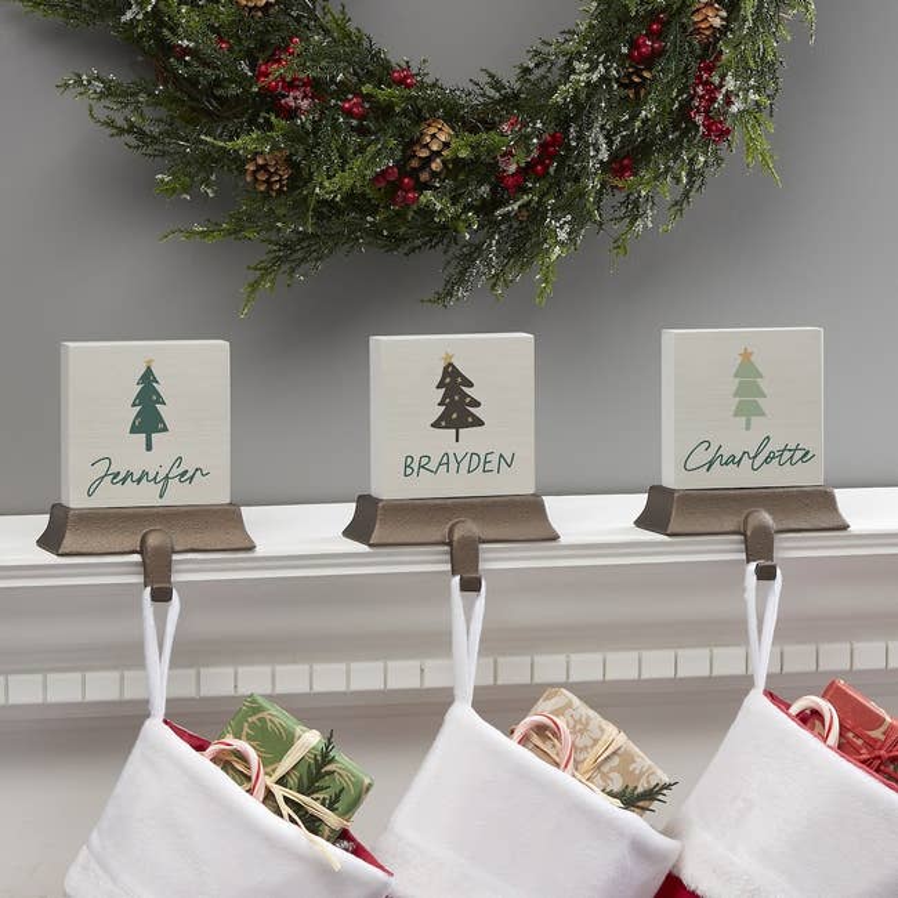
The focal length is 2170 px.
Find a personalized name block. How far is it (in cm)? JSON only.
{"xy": [145, 423], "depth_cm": 130.1}
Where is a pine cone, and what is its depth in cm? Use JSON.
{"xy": [430, 151], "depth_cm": 140.4}
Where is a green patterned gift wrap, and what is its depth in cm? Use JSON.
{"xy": [307, 771], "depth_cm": 126.5}
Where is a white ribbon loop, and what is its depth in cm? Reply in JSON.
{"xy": [767, 627], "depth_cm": 137.9}
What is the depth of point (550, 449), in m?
1.534
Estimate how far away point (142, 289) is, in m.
1.460
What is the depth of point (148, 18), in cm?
139.9
